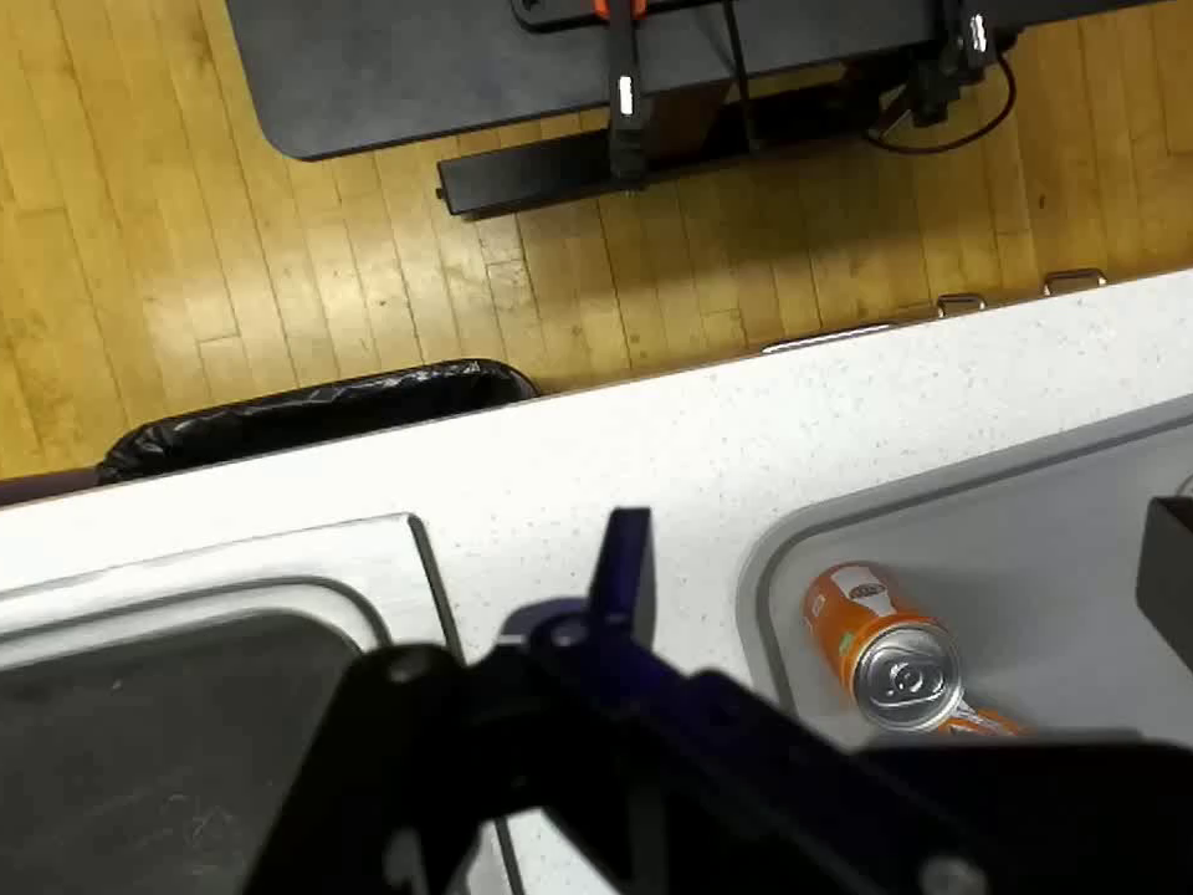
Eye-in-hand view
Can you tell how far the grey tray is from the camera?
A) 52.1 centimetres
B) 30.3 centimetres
A
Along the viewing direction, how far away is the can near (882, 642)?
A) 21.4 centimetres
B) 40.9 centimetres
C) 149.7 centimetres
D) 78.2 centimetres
B
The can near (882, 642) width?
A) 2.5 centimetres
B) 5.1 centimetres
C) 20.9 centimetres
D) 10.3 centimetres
B
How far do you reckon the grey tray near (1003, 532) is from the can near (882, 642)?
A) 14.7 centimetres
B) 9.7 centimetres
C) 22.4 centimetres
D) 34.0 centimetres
A
